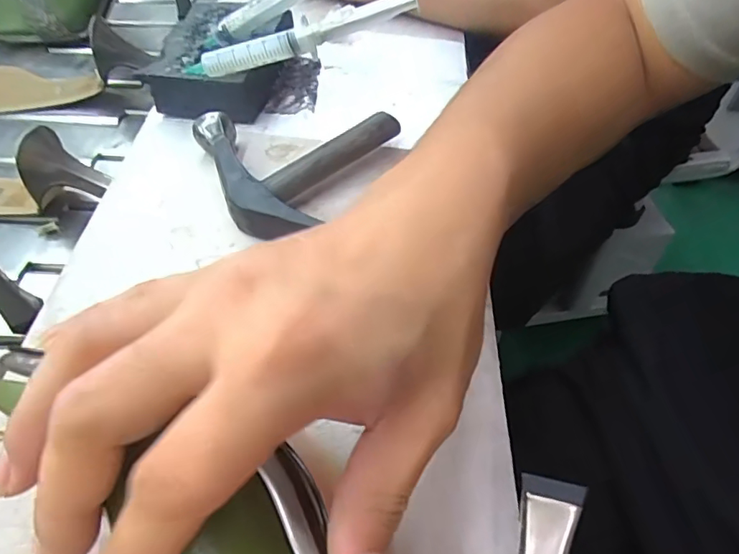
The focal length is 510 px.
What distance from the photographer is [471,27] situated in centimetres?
48.7

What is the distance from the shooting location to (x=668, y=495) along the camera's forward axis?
0.298 m

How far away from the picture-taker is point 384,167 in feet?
1.215

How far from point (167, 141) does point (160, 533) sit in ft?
1.076

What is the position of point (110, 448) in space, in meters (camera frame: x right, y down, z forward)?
(-0.070, 0.047, 0.141)

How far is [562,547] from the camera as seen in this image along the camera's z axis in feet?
0.497

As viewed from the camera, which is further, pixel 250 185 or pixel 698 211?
pixel 698 211

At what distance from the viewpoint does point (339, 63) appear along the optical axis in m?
0.445

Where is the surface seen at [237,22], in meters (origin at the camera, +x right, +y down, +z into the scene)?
(-0.094, -0.183, 0.384)

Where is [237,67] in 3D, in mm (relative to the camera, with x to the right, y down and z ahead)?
(-92, -147, 373)

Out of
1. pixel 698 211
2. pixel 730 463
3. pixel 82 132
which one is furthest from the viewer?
pixel 698 211

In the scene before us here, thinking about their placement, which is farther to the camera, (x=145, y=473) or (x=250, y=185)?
(x=250, y=185)

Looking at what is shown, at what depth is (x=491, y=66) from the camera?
27.8 cm

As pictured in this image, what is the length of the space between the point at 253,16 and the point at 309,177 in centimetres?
14.1

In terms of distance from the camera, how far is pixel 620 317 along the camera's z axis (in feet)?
1.318

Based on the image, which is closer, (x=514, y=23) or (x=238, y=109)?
(x=238, y=109)

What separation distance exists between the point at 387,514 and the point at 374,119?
0.904 feet

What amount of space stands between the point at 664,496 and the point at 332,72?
1.331 feet

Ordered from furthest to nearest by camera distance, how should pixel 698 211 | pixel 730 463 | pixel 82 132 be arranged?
pixel 698 211
pixel 82 132
pixel 730 463

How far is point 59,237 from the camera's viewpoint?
407 millimetres

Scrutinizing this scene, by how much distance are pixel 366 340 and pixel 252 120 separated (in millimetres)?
300

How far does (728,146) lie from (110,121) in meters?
0.867

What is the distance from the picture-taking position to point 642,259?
1008 millimetres
